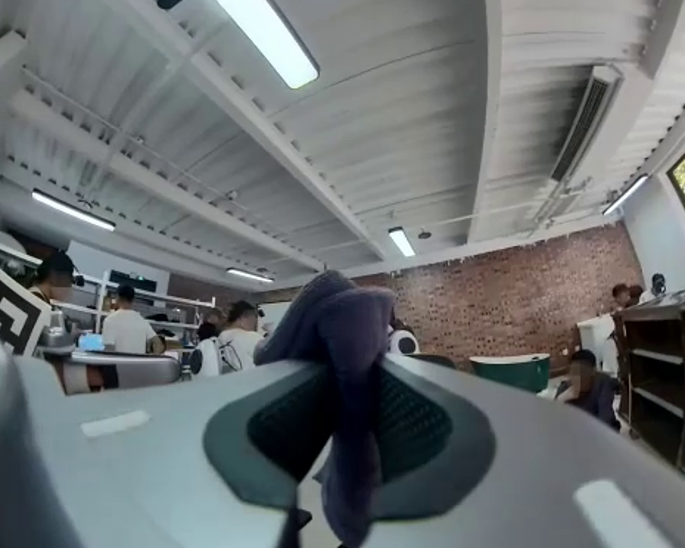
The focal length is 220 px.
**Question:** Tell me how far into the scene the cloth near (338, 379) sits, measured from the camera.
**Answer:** It's roughly 0.101 m from the lens.

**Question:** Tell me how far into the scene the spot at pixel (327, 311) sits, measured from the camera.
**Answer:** It's roughly 0.099 m from the lens.

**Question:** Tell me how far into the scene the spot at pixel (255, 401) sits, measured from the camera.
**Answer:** It's roughly 0.065 m from the lens.

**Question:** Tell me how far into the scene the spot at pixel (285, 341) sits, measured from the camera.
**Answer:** It's roughly 0.107 m from the lens.

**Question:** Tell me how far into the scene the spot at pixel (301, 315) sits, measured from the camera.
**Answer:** It's roughly 0.103 m from the lens.

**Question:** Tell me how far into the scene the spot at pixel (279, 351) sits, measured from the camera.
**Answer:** It's roughly 0.108 m from the lens.

